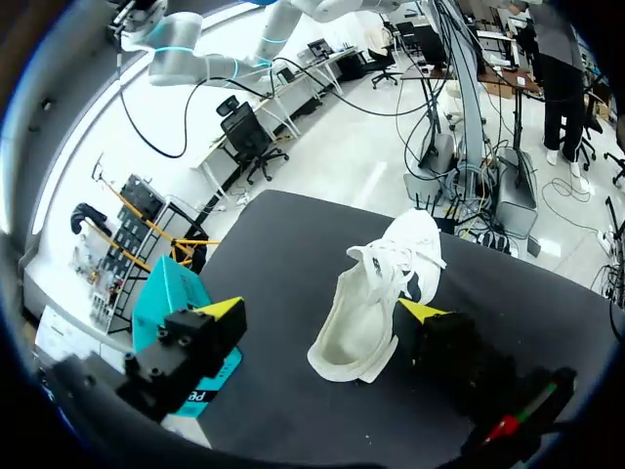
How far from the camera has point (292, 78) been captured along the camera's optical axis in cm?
266.2

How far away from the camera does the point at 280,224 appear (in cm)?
55.2

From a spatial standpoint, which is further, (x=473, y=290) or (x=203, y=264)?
(x=203, y=264)

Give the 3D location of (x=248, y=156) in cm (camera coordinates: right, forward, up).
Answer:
(-84.2, 232.2, 89.8)

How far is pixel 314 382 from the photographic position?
0.893ft

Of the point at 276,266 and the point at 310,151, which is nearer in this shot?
the point at 276,266

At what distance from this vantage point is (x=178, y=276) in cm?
48.1

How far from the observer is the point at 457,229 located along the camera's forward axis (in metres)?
0.901

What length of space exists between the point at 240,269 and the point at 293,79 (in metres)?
3.299

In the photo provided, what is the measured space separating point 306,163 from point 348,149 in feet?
1.698

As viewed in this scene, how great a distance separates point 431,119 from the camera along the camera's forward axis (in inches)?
38.30

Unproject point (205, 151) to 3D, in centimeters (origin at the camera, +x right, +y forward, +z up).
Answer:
(-149.3, 232.5, 104.4)

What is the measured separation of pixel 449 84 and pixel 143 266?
151.20 inches

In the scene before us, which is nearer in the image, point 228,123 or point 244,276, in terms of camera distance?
point 244,276

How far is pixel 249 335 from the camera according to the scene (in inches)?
15.35

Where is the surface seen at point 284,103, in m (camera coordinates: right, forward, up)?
(-0.562, 3.054, 2.196)

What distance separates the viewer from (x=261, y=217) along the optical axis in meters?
0.623

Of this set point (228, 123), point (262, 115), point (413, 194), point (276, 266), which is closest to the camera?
point (276, 266)

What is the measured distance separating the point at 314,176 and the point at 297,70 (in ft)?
8.583

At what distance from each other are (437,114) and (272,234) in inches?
53.18

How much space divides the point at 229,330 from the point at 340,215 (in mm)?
403

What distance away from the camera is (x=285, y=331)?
358 millimetres

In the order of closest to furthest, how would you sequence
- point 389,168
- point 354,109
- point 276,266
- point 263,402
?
point 263,402
point 276,266
point 389,168
point 354,109
